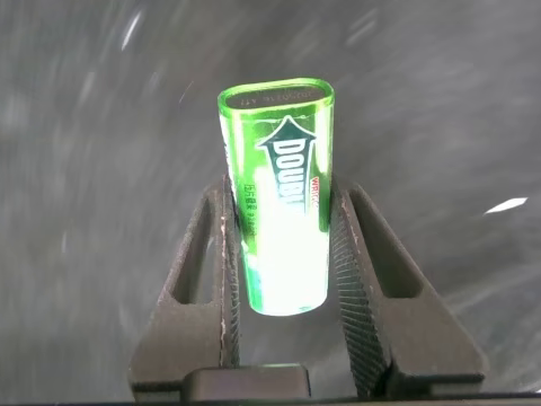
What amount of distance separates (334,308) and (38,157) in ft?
0.57

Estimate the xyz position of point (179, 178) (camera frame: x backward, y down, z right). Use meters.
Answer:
(-0.165, -0.011, -0.042)

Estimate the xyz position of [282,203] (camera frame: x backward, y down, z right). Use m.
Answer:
(-0.094, 0.000, 0.003)

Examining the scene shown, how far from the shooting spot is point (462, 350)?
66 mm

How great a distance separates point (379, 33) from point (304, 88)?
10.4cm

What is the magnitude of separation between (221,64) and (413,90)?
3.82 inches

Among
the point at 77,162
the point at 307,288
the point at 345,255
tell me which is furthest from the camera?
the point at 77,162

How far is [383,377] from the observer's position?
0.07 metres

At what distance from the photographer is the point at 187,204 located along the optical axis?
17.1 cm

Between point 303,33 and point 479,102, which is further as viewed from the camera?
point 479,102

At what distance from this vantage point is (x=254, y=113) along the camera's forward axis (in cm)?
8.2

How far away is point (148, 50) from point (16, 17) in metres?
0.05

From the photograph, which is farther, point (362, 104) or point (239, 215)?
point (362, 104)

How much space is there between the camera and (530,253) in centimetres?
25.6

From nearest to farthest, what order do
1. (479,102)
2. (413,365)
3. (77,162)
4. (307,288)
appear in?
1. (413,365)
2. (307,288)
3. (77,162)
4. (479,102)

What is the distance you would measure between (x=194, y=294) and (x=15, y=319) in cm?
13.5

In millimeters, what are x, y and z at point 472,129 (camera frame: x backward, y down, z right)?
(-204, -40, 110)

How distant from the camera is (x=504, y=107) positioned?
206 mm

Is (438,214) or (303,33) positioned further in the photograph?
(438,214)

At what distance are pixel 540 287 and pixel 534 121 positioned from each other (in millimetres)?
128

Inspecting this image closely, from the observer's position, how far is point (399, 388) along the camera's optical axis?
2.55 inches

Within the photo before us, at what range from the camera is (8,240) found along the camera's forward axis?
0.15m

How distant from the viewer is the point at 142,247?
0.561ft
